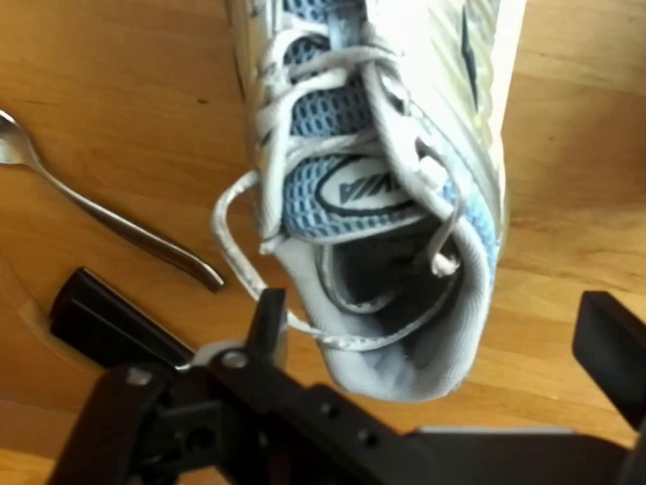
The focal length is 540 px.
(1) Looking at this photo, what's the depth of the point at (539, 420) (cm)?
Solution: 38.5
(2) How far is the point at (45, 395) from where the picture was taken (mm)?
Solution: 439
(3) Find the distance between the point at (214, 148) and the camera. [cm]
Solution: 32.2
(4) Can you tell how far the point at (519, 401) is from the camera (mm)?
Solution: 380
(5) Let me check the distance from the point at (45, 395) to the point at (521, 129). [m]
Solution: 0.409
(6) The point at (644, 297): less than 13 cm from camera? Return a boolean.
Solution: False
